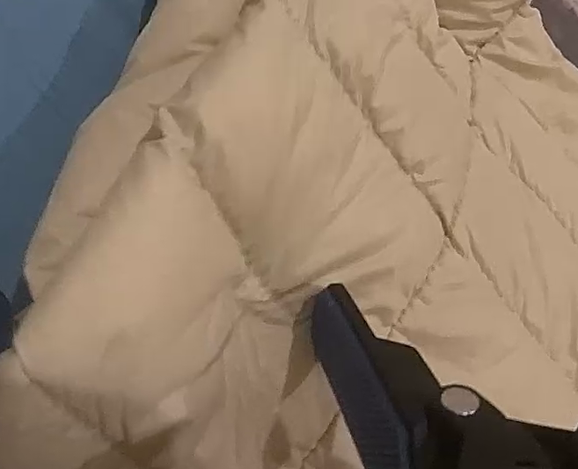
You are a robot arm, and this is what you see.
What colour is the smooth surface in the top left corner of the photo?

Blue

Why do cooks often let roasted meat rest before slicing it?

Resting helps the meat keep more of its juices when it is cut.

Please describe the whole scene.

A puffy, cream-coloured quilted item with stitched seams fills most of the view. A dark gripper finger reaches in from the bottom right and rests against it. A plain blue surface shows at the top left.

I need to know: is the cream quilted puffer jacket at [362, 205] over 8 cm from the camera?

yes

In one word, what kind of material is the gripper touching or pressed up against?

Fabric

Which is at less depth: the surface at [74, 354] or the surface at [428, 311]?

the surface at [74, 354]

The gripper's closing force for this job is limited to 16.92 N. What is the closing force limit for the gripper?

16.92 N

